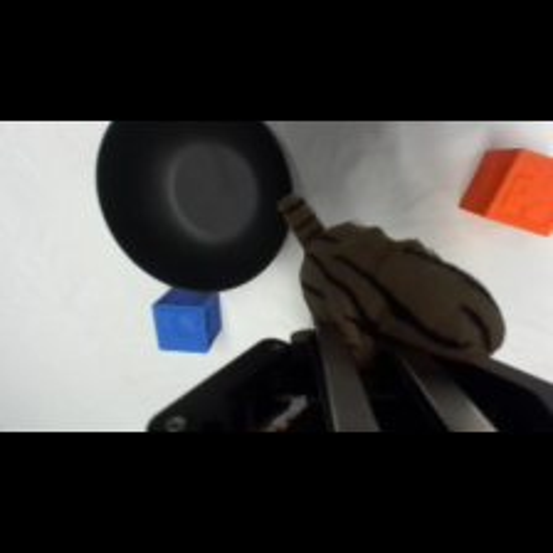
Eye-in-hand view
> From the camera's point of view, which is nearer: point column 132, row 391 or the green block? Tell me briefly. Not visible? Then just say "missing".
missing
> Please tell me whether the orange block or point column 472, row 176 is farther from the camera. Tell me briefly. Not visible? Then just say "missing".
Point column 472, row 176, it's more distant.
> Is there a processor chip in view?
no
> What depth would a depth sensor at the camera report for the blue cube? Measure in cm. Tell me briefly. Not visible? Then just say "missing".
The depth is 31.3 centimeters.
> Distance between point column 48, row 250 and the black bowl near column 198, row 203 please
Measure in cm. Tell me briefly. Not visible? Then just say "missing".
Best guess: 20.1 centimeters.
